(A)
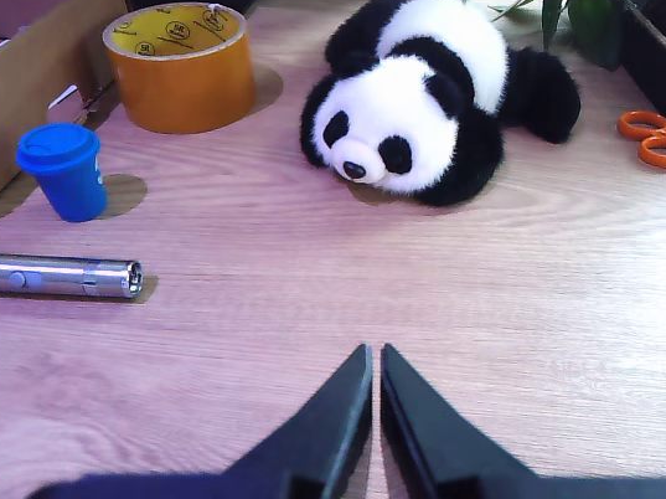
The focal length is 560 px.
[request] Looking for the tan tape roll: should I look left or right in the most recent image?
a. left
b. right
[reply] a
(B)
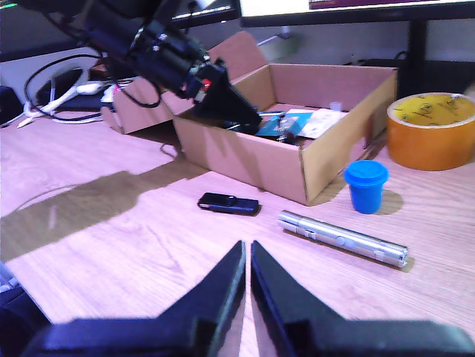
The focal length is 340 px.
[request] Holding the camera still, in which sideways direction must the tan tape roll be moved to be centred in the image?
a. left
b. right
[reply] a
